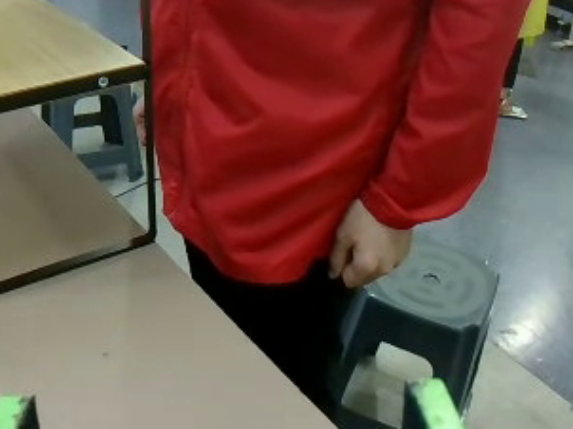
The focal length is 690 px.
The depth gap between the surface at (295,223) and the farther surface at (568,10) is 150.6 inches.
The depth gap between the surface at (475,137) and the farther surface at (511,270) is 59.6 inches.
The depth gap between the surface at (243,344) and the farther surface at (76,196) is 5.9 inches.
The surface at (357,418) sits 55.4 inches from the camera.
